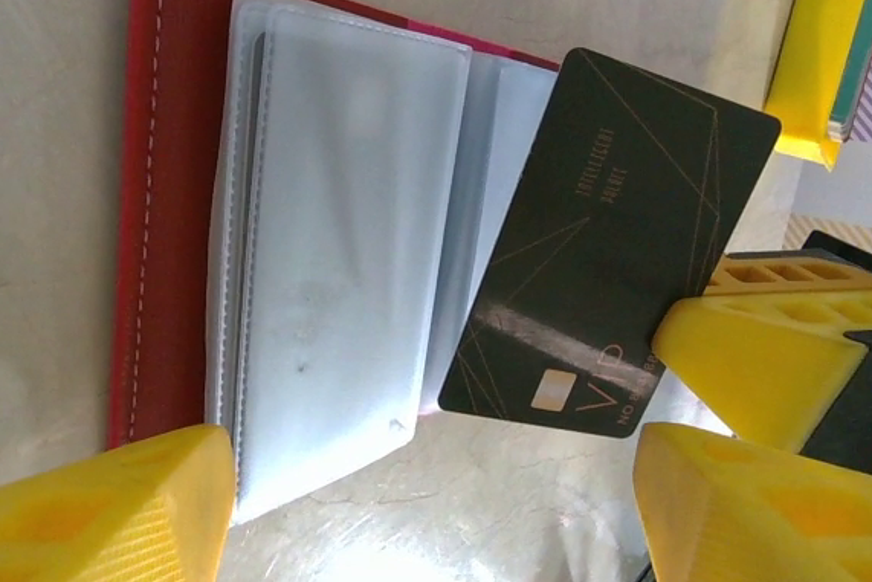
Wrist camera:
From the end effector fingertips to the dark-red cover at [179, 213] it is 2.2 inches.
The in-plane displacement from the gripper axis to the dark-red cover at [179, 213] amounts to 1.6 inches left and 1.3 inches up.
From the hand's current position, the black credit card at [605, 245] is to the right.
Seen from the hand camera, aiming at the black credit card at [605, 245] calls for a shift up.
